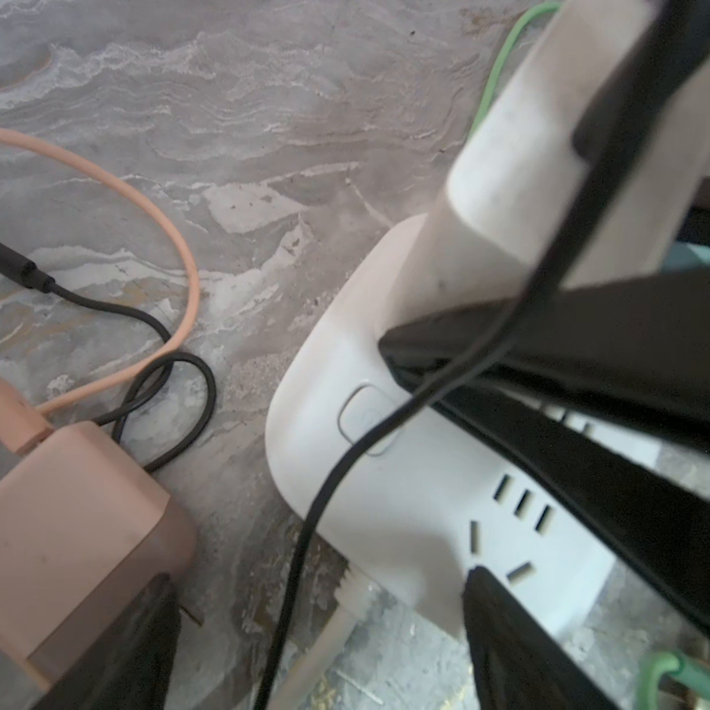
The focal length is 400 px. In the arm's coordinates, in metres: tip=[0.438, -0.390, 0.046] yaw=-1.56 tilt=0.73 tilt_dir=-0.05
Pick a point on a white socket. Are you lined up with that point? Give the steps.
White socket: pixel (407, 528)
Spot straight below the gripper: (310, 566)
Error right in the picture: about 0.023 m
Error up in the picture: about 0.013 m
Picture right, in the arm's axes = (cos(yaw), sin(yaw)) = (cos(-1.56), sin(-1.56)) = (0.011, -1.000)
Picture up, in the arm's axes = (-sin(yaw), cos(yaw)) = (1.000, 0.011)
Move = error right * picture right + error up * picture up = 0.023 * (0.011, -1.000) + 0.013 * (1.000, 0.011) = (0.013, -0.023) m
Target = tip + move = (0.438, -0.390) + (0.013, -0.023) = (0.451, -0.413) m
Distance to move = sqrt(0.013^2 + (-0.023)^2) = 0.026 m
Lined up (within 0.02 m)? 0.026 >= 0.02, so no
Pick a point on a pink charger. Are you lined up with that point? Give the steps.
Pink charger: pixel (57, 528)
Spot straight below the gripper: (310, 566)
Error right in the picture: about -0.062 m
Error up in the picture: about 0.014 m
Picture right, in the arm's axes = (cos(yaw), sin(yaw)) = (cos(-1.56), sin(-1.56)) = (0.011, -1.000)
Picture up, in the arm's axes = (-sin(yaw), cos(yaw)) = (1.000, 0.011)
Move = error right * picture right + error up * picture up = -0.062 * (0.011, -1.000) + 0.014 * (1.000, 0.011) = (0.013, 0.062) m
Target = tip + move = (0.438, -0.390) + (0.013, 0.062) = (0.451, -0.328) m
Distance to move = sqrt(0.013^2 + 0.062^2) = 0.063 m
Lined up (within 0.02 m)? 0.063 >= 0.02, so no
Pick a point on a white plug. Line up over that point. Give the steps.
White plug: pixel (499, 184)
Spot straight below the gripper: (310, 566)
Error right in the picture: about 0.023 m
Error up in the picture: about 0.063 m
Picture right, in the arm's axes = (cos(yaw), sin(yaw)) = (cos(-1.56), sin(-1.56)) = (0.011, -1.000)
Picture up, in the arm's axes = (-sin(yaw), cos(yaw)) = (1.000, 0.011)
Move = error right * picture right + error up * picture up = 0.023 * (0.011, -1.000) + 0.063 * (1.000, 0.011) = (0.063, -0.022) m
Target = tip + move = (0.438, -0.390) + (0.063, -0.022) = (0.501, -0.412) m
Distance to move = sqrt(0.063^2 + (-0.022)^2) = 0.067 m
Lined up to begin with (within 0.02 m)? 0.067 >= 0.02, so no
